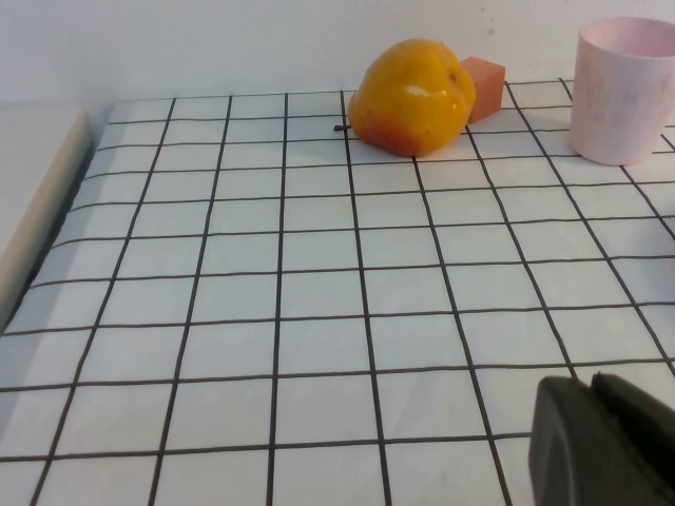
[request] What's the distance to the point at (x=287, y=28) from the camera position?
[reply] 54.1 centimeters
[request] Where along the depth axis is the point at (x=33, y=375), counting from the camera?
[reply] 32.9 centimeters
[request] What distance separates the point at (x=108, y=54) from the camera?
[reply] 54.2 centimeters
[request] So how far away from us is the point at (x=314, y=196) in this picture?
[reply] 45.0 centimeters
